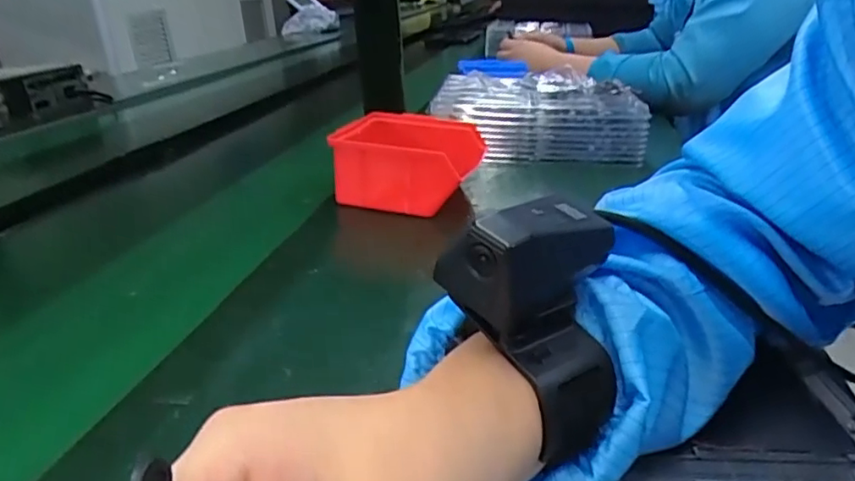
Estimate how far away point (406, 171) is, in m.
0.561
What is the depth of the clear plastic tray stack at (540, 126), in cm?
77.4
